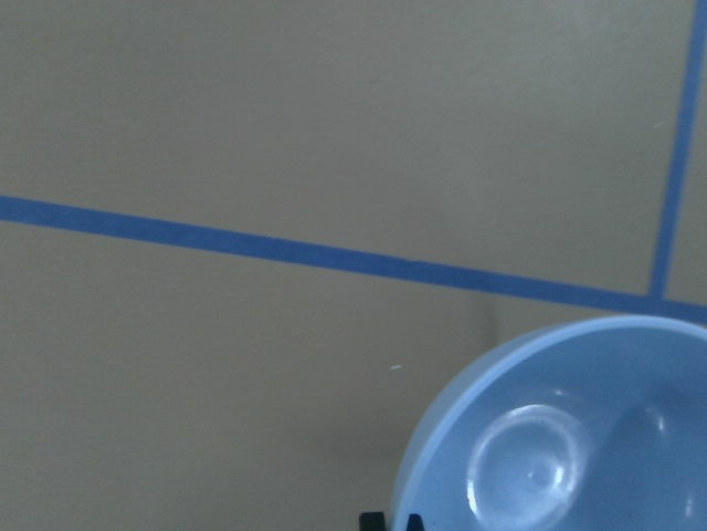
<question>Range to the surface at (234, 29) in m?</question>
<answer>0.225</answer>
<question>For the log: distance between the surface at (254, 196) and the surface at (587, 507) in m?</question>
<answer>0.186</answer>
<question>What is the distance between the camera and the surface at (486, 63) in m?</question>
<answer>0.248</answer>
